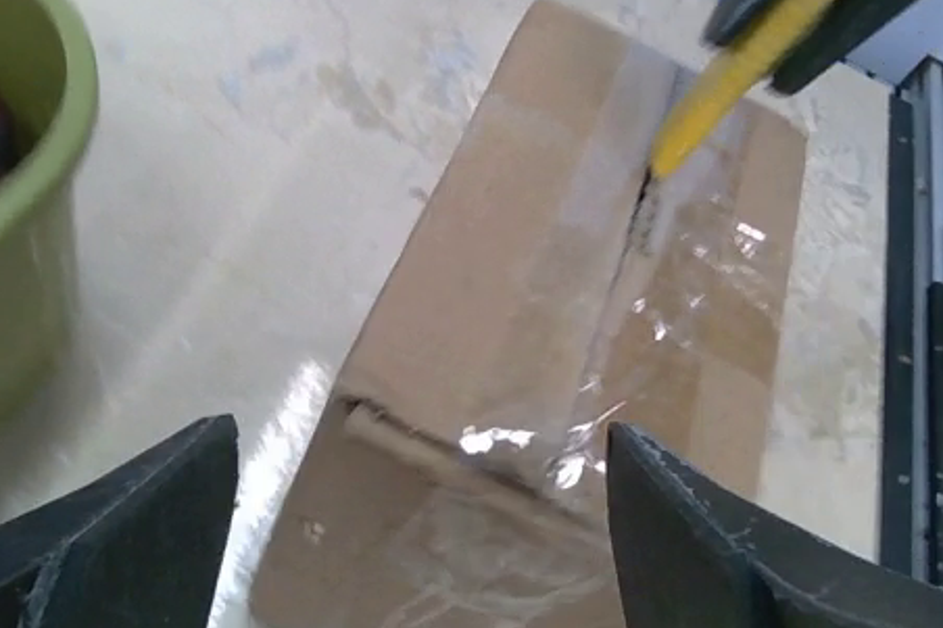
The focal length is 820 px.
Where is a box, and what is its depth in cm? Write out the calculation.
Position in the image: (576, 361)
Edge pixels: (378, 294), (756, 483)
Size in the image = sqrt((756 - 378)^2 + (483 - 294)^2) = 423 px
Physical size: about 9.8 cm
Depth = focal length * physical size / size in the image = 820 * 9.8 / 423 = 19.0 cm
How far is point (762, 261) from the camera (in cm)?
22.7
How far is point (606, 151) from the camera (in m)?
0.232
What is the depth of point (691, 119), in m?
0.208
